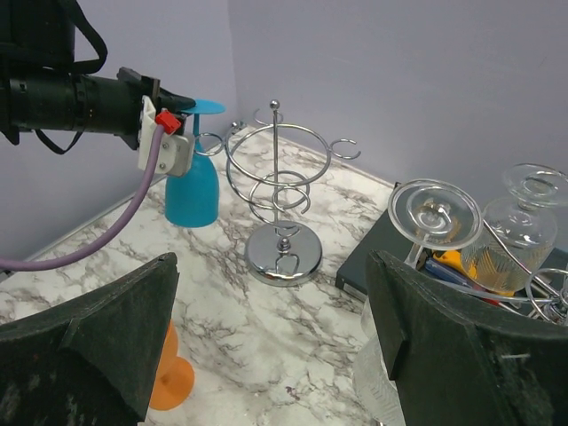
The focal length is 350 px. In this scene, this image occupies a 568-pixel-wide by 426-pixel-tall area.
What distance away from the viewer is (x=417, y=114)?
0.69 metres

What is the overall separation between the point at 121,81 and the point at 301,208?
0.46 meters

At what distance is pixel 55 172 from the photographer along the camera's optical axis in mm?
663

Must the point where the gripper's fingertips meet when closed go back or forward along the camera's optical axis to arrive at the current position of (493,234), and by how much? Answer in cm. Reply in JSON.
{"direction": "forward", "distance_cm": 13.4}

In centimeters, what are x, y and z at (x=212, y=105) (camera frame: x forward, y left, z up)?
(46.8, 10.0, 14.9)

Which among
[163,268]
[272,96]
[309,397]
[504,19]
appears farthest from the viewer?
[272,96]

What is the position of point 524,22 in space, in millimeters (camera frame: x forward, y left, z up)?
(508, -351, 285)

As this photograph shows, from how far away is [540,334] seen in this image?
62 millimetres

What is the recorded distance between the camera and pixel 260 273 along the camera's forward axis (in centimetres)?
61.8

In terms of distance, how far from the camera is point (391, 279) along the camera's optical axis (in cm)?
11.8

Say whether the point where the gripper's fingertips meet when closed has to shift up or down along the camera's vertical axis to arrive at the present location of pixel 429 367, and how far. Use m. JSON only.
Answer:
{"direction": "down", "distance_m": 0.019}

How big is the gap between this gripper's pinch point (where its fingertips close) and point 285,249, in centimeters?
49.3

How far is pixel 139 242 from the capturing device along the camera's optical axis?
0.68 metres

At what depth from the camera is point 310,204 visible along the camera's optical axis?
732 mm

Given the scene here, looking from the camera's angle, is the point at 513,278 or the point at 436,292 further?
the point at 513,278

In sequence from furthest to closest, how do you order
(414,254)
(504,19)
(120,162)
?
(120,162), (504,19), (414,254)

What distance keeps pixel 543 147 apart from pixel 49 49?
69.8 cm

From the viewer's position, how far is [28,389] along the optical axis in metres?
0.06

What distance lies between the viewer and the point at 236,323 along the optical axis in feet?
1.85

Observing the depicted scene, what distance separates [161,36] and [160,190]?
324 millimetres

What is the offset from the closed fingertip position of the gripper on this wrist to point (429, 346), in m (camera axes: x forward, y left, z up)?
(-0.062, -0.042, -0.014)

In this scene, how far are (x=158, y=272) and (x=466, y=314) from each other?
0.10 metres

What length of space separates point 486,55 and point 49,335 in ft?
2.23

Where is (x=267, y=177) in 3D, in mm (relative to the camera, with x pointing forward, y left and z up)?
(814, 45, 88)

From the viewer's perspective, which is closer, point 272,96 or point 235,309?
point 235,309

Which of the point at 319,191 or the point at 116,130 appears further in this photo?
the point at 319,191

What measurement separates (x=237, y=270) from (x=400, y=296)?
0.55 metres
